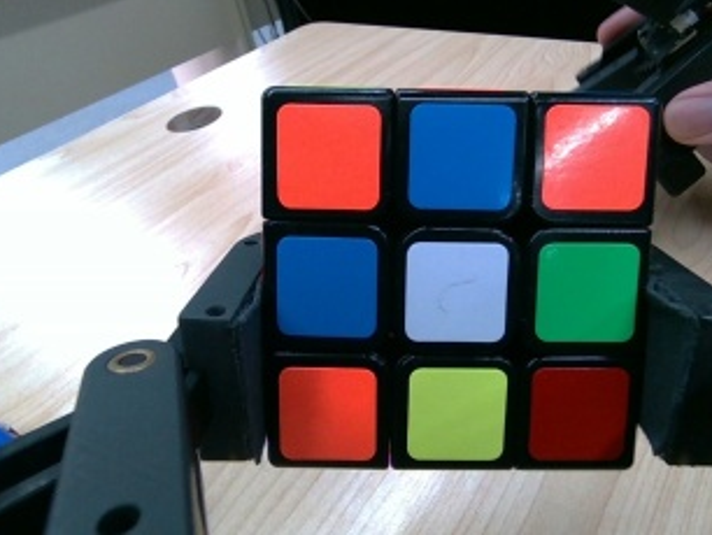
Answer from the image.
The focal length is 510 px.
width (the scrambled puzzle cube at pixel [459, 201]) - 5.9 cm
